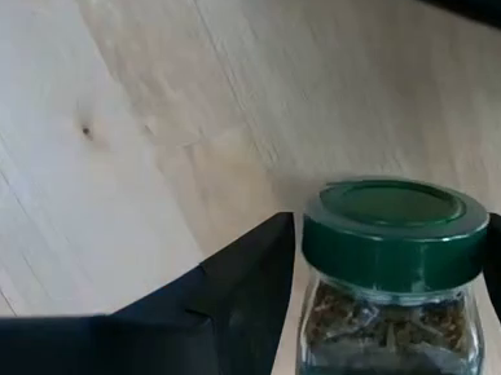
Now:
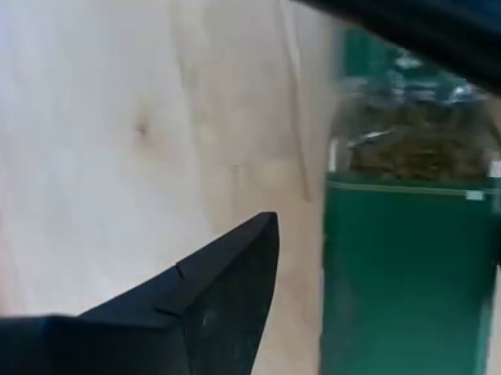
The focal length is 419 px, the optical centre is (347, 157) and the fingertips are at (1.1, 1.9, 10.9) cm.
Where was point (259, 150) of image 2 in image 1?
[207, 126]
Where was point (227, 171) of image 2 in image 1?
[182, 152]
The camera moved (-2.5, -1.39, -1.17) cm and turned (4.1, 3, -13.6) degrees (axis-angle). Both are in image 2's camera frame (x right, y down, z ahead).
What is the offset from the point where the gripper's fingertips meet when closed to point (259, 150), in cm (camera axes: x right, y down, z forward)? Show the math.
Match in image 1: (207, 126)
Lens distortion: small
With the camera's turn undone = (207, 126) rotated by (-4.1, -3, 13.6) degrees = (191, 120)
Shift in x = 191 - 259 = -68 px
Pixels from centre = 191 - 347 = -156 px
Depth = (focal length * move right - pixels from centre * move ahead) / shift = (419 * (-2.5) - (-156) * (-1.17)) / (-68) = (-1047.5 - 182.52) / (-68) = -1230.02 / (-68) = 18.1 cm
Right of the camera = (x - centre x) * depth / focal length = (259 - 347) * 18.1 / 419 = -3.8 cm
Down from the camera = (y - centre y) * depth / focal length = (150 - 157) * 18.1 / 419 = -0.3 cm
Offset = (right, down, depth) - fingertips = (-3.8, -0.3, 18.1) - (1.1, 1.9, 10.9) = (-4.9, -2.2, 7.2) cm
Is that point where the fingertips would close? no
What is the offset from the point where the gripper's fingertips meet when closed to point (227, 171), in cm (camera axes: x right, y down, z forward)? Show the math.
Match in image 1: (182, 152)
Lens distortion: small
With the camera's turn undone = (182, 152) rotated by (-4.1, -3, 13.6) degrees = (159, 140)
Shift in x = 159 - 227 = -68 px
Pixels from centre = 159 - 347 = -188 px
Depth = (focal length * move right - pixels from centre * move ahead) / shift = (419 * (-2.5) - (-188) * (-1.17)) / (-68) = (-1047.5 - 219.96) / (-68) = -1267.46 / (-68) = 18.6 cm
Right of the camera = (x - centre x) * depth / focal length = (227 - 347) * 18.6 / 419 = -5.3 cm
Down from the camera = (y - centre y) * depth / focal length = (171 - 157) * 18.6 / 419 = 0.6 cm
Offset = (right, down, depth) - fingertips = (-5.3, 0.6, 18.6) - (1.1, 1.9, 10.9) = (-6.4, -1.3, 7.7) cm
Is that point where the fingertips would close? no
